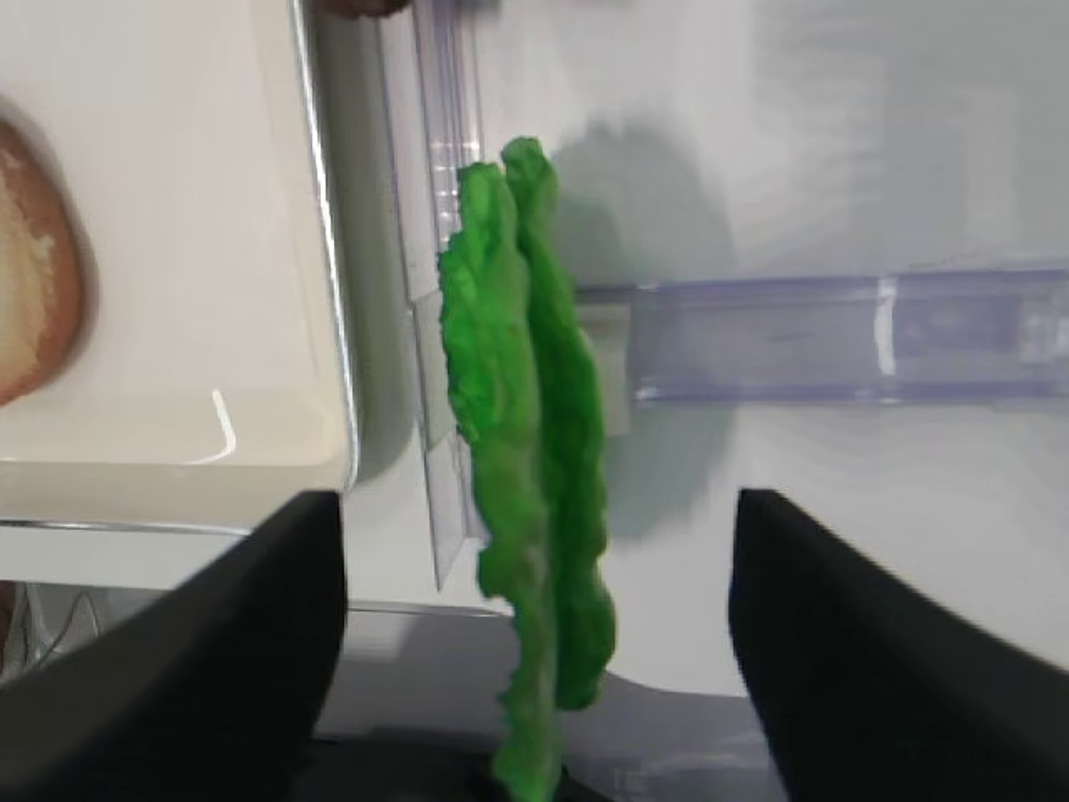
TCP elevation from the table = 11.1 centimetres.
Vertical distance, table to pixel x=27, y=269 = 2.0 centimetres.
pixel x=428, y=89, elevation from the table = 0.0 centimetres.
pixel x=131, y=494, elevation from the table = 1.5 centimetres.
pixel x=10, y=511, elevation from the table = 2.3 centimetres.
